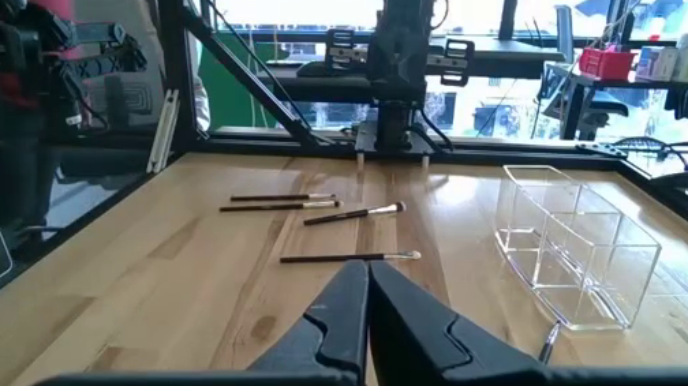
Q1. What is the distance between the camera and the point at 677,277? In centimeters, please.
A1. That's 43.4 centimeters.

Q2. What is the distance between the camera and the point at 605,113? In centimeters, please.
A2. That's 308.9 centimeters.

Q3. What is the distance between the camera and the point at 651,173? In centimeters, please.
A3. That's 65.4 centimeters.

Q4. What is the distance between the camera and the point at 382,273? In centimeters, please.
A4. That's 9.6 centimeters.

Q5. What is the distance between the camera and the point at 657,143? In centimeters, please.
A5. That's 327.9 centimeters.

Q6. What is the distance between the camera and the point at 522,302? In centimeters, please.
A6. That's 38.7 centimeters.

